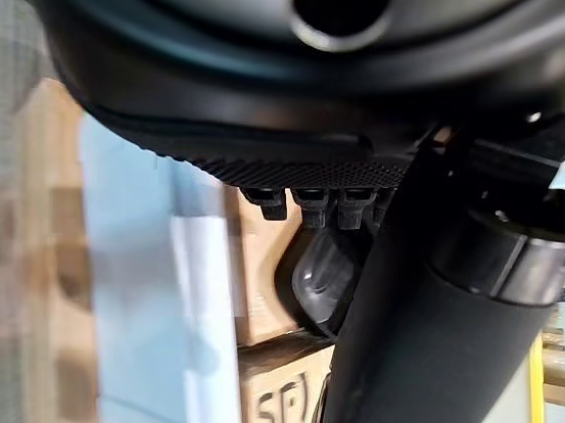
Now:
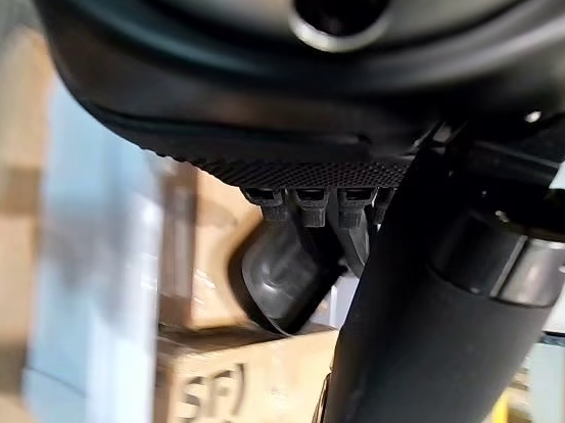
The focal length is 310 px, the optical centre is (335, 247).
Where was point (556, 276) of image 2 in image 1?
on the gripper
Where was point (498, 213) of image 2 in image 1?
on the gripper
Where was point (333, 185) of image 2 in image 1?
on the gripper
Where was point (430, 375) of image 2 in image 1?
on the gripper
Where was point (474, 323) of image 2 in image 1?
on the gripper
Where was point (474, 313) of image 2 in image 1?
on the gripper
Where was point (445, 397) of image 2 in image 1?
on the gripper
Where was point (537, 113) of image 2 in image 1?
on the gripper
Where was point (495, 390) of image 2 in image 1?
on the gripper
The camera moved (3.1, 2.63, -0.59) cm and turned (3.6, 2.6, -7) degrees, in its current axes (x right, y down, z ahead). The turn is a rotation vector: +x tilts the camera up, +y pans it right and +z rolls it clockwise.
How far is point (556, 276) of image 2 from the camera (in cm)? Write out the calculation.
Same point in image 1: it moves with the camera, so can't triangulate
Depth by eye ≈ 5.3 cm
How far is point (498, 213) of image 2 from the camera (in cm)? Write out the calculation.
Same point in image 1: it moves with the camera, so can't triangulate
Depth by eye ≈ 5.0 cm
